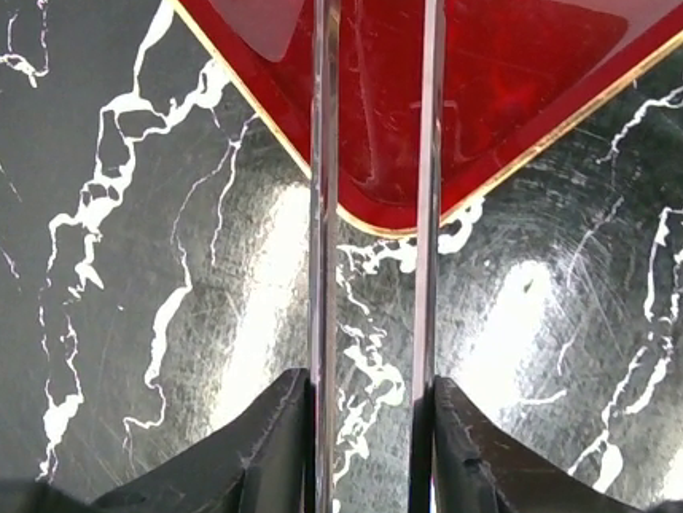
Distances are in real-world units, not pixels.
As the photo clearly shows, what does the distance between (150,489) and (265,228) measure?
180mm

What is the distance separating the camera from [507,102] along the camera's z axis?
0.748 ft

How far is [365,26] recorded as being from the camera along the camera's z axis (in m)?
0.23

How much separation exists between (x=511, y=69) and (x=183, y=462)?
18.8 centimetres

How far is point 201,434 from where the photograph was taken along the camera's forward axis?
10.72 inches

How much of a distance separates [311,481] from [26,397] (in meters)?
0.20

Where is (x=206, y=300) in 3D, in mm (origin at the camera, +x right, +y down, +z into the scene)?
(-56, 18, 260)

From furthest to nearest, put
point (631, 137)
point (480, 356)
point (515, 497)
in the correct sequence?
point (480, 356) > point (631, 137) > point (515, 497)

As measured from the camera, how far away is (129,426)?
276 mm

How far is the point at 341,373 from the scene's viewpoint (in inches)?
10.17

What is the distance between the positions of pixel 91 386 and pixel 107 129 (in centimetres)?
11.0

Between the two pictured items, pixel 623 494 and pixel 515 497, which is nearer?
pixel 515 497

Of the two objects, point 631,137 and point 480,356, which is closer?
point 631,137

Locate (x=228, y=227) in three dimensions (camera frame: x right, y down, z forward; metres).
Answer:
(-0.045, -0.011, 0.253)

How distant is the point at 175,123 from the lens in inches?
9.80

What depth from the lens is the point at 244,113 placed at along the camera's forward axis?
24.5 centimetres

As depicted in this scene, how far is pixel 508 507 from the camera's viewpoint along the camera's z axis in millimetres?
68

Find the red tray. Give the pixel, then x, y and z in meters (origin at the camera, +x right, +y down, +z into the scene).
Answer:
[537, 66], at (0.070, -0.068, 0.224)
